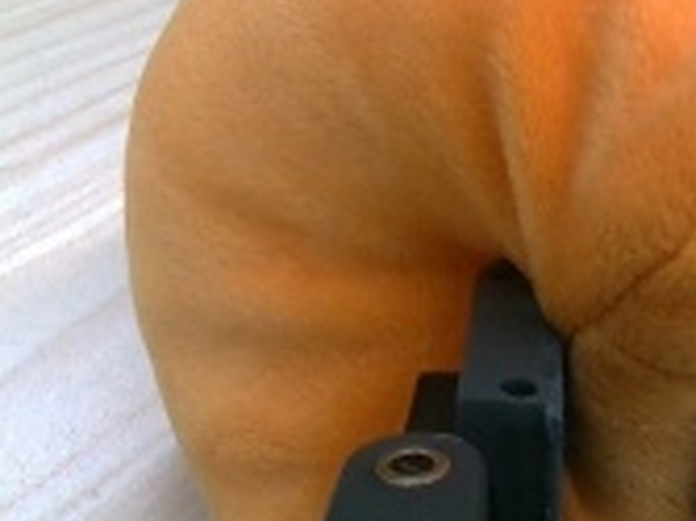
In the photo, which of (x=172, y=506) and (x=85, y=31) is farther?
(x=85, y=31)

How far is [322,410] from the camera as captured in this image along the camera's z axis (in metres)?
0.107

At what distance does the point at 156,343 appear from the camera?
12.3 centimetres

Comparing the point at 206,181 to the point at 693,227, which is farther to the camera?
the point at 206,181

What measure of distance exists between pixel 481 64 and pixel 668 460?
4.1 cm

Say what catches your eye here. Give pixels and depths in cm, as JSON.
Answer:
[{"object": "orange plush", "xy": [539, 181], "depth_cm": 7.8}]

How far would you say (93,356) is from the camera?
183 mm

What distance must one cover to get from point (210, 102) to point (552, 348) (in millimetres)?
43

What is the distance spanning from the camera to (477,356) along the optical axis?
8.2 cm

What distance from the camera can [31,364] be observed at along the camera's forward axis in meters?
0.180

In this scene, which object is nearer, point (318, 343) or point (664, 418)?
point (664, 418)

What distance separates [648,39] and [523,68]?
1.1 cm

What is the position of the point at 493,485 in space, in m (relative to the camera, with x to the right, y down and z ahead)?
(0.013, 0.020, 0.077)

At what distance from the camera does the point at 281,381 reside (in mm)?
108

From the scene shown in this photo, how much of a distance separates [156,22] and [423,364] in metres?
0.174

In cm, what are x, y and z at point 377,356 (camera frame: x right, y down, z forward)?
(0.4, 1.1, 10.3)

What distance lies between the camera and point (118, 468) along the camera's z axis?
0.554 ft

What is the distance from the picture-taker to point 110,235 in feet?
0.666
